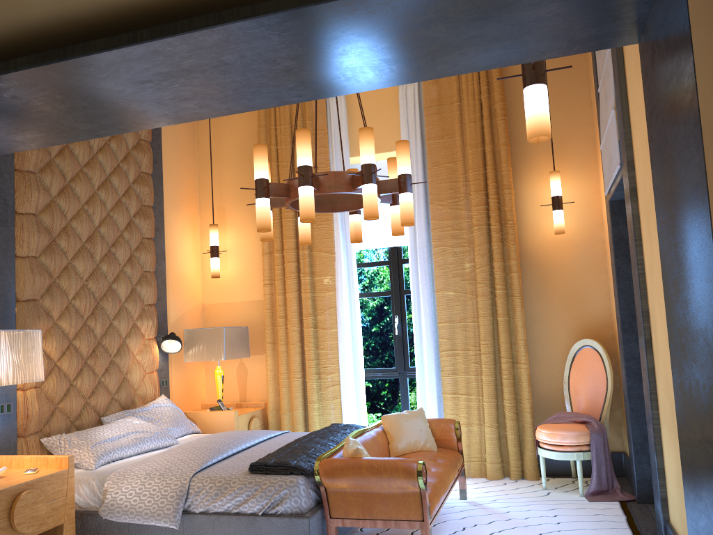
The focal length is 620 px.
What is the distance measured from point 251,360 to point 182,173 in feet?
6.55

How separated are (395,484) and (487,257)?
258 centimetres

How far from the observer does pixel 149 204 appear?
5.48 meters

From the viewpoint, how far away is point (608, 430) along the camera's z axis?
15.8ft

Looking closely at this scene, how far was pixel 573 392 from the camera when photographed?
5.09 metres

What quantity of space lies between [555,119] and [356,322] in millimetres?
2547

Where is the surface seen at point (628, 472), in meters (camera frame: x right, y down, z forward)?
(2.15, 1.52, 4.88)

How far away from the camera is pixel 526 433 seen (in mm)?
5177

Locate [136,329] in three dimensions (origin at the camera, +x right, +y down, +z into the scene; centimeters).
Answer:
(-184, 41, 516)

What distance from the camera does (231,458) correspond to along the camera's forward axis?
397 cm

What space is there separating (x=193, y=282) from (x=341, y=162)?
6.29ft

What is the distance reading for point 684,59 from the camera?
1.33m

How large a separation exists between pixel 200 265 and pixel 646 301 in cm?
439

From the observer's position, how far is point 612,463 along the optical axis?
16.8 feet

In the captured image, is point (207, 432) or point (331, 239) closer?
point (207, 432)

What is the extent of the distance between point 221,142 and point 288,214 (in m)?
1.22

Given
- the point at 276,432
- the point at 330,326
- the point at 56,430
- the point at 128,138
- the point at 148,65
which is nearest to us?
the point at 148,65

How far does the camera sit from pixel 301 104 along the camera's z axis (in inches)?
236

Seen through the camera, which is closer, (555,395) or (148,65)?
(148,65)

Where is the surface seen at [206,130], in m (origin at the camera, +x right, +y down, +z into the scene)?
(-1.58, -1.57, 6.48)

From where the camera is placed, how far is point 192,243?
627cm

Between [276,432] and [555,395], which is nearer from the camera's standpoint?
[276,432]

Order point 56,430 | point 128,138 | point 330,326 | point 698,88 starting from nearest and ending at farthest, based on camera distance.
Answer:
point 698,88
point 56,430
point 128,138
point 330,326
